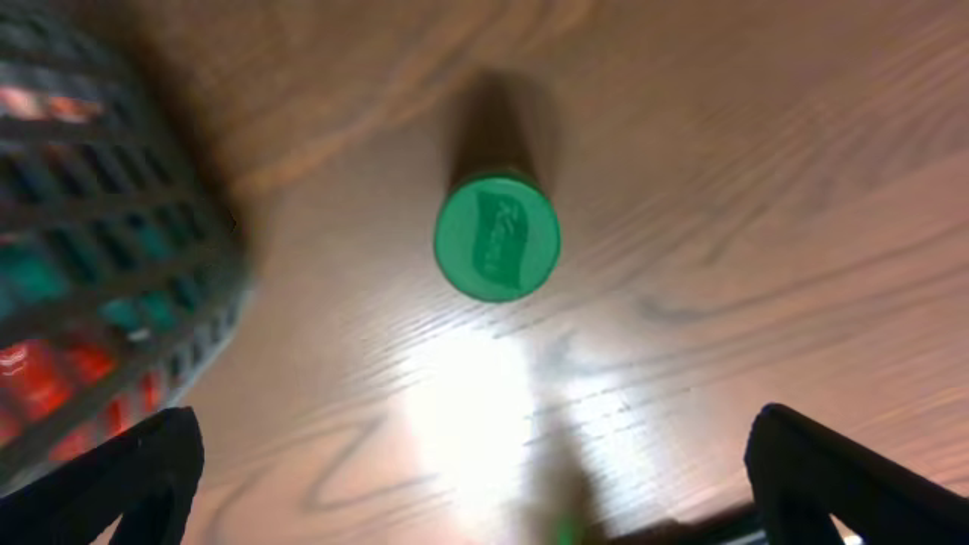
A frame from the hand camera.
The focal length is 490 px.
I'm about to grab the green-lidded jar. How wide is it? -> About 6.3 cm
